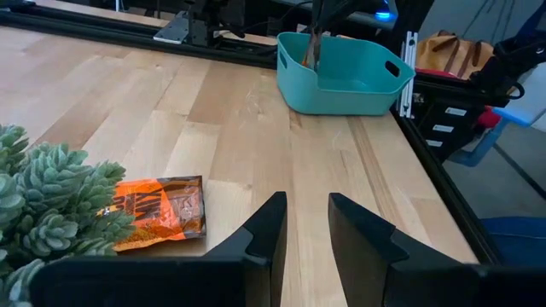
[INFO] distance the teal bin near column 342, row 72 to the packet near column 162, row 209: 42 cm
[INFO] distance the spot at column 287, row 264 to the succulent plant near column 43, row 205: 18 cm
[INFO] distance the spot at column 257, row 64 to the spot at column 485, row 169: 186 cm
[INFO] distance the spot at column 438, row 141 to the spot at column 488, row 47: 63 cm
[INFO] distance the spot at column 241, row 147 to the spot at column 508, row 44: 55 cm
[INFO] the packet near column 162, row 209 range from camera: 24 cm
